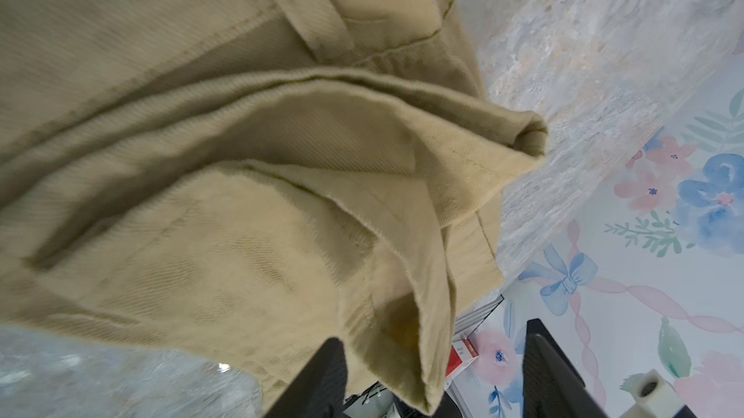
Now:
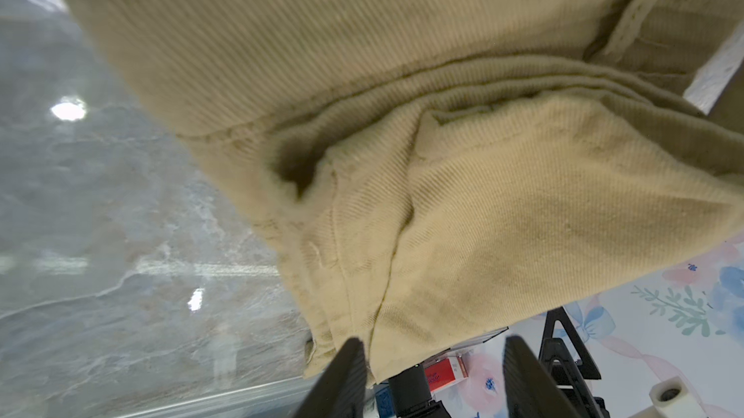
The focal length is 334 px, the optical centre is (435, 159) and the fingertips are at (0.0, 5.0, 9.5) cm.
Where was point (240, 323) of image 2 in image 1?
[161, 384]
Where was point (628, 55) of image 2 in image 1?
[359, 38]
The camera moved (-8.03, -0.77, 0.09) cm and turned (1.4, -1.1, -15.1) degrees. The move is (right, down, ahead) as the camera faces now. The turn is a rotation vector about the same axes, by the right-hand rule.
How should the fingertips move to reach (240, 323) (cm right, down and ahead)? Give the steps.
Match in image 1: (161, 384)
Lens distortion: small
With the camera's turn undone = (161, 384) rotated by (-1.4, 1.1, 15.1) degrees = (118, 313)
Shift in x = 118 - 240 = -122 px
Pixels from centre = 118 - 435 = -317 px
Depth = (focal length × move right - pixels from centre × move ahead) / shift = (334 × (-8.03) - (-317) × 0.09) / (-122) = (-2682.02 - (-28.53)) / (-122) = -2653.49 / (-122) = 21.7 cm
Right of the camera ≈ -12.6 cm
Down from the camera ≈ 10.0 cm
Offset = (right, down, depth) - fingertips = (-12.6, 10.0, 21.7) - (0.0, 5.0, 9.5) = (-12.6, 5.0, 12.2) cm
Would closing now pinch that exact spot? no
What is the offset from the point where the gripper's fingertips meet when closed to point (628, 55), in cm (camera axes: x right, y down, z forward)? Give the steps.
Match in image 1: (359, 38)
Lens distortion: small
With the camera's turn undone = (359, 38) rotated by (-1.4, 1.1, 15.1) degrees = (399, 33)
Shift in x = 399 - 628 = -229 px
Pixels from centre = 399 - 435 = -36 px
Depth = (focal length × move right - pixels from centre × move ahead) / shift = (334 × (-8.03) - (-36) × 0.09) / (-229) = (-2682.02 - (-3.24)) / (-229) = -2678.78 / (-229) = 11.7 cm
Right of the camera ≈ 6.8 cm
Down from the camera ≈ -3.4 cm
Offset = (right, down, depth) - fingertips = (6.8, -3.4, 11.7) - (0.0, 5.0, 9.5) = (6.8, -8.4, 2.2) cm
Would closing now pinch that exact spot? no
